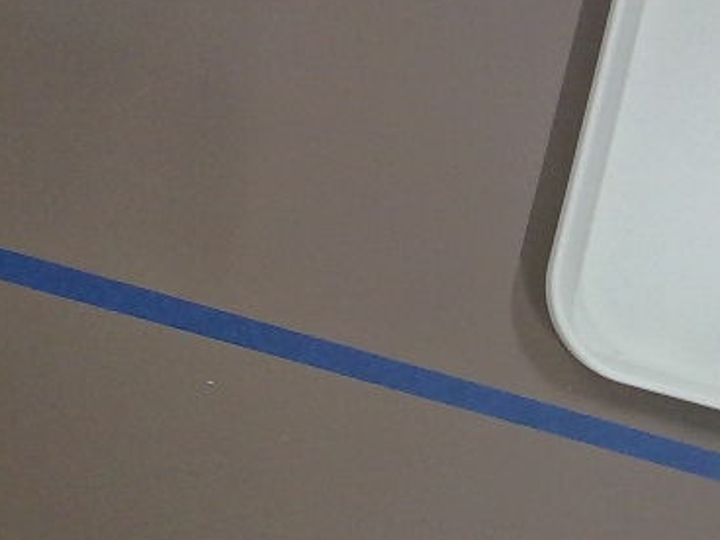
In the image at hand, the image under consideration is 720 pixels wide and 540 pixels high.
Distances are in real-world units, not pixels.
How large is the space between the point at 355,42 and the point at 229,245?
85 mm

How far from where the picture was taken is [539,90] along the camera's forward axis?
333mm

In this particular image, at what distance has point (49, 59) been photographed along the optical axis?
0.998ft

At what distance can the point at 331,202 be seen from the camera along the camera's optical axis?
315 mm

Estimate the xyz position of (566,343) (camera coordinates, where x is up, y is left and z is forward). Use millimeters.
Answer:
(-25, -71, 314)

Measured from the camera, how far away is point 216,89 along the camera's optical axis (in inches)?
12.31

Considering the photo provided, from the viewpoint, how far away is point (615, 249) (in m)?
0.329

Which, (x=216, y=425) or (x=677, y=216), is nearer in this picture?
(x=216, y=425)

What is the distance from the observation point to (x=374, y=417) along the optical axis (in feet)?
1.017

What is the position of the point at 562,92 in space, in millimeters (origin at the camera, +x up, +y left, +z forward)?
(65, -74, 334)

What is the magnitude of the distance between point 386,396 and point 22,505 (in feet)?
0.402

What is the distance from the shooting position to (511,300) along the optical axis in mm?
323

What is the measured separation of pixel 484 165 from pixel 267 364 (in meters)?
0.105

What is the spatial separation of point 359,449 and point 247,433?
0.038 metres

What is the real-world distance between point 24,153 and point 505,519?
0.668 ft

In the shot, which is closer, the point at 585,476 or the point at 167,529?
the point at 167,529

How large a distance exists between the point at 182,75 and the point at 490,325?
13.7cm

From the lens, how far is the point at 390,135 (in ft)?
1.055

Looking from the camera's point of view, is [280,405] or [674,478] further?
[674,478]

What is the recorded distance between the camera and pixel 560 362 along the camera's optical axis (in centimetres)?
32.4

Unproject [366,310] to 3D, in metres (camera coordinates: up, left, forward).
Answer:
(-0.014, -0.002, 0.314)
